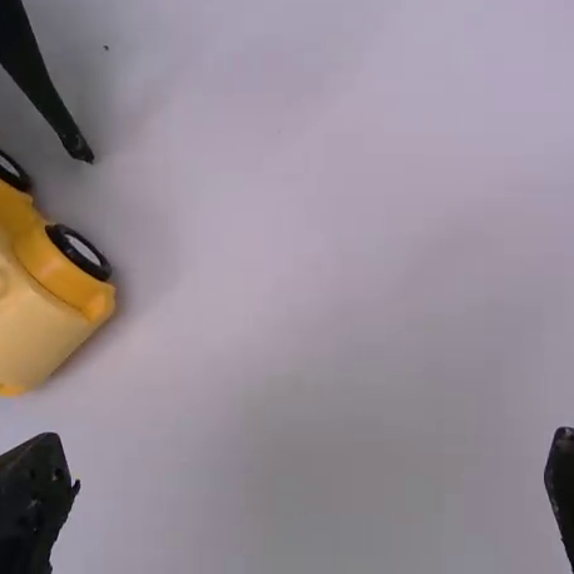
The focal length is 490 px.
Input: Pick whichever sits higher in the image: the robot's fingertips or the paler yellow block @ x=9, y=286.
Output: the paler yellow block @ x=9, y=286
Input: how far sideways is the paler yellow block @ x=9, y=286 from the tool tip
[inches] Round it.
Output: 4 inches to the left
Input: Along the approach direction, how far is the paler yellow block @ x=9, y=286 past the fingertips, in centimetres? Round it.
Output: 7 centimetres
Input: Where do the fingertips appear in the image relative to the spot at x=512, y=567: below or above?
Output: above
